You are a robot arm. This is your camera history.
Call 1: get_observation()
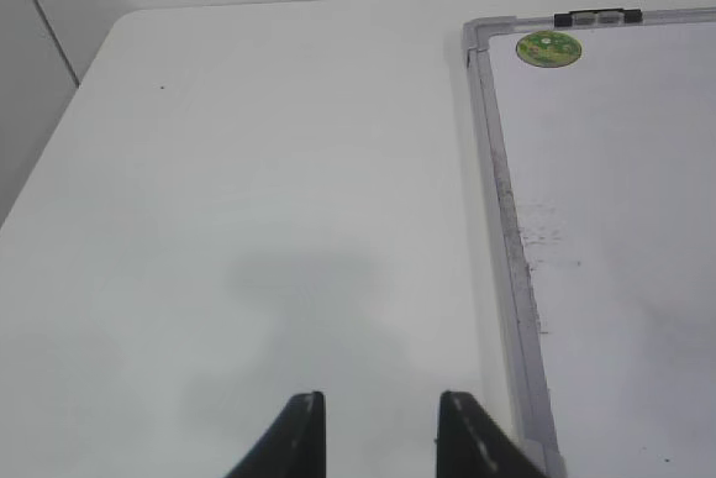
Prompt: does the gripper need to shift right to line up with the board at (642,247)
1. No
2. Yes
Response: 2

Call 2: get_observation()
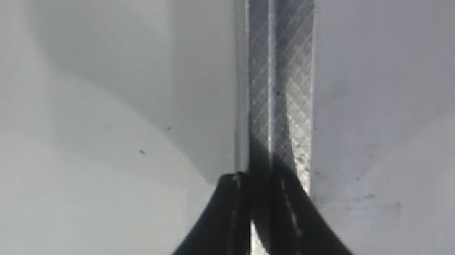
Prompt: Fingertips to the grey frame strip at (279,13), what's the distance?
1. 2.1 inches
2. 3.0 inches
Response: 1

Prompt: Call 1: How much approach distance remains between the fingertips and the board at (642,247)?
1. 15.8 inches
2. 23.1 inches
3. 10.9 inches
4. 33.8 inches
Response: 3

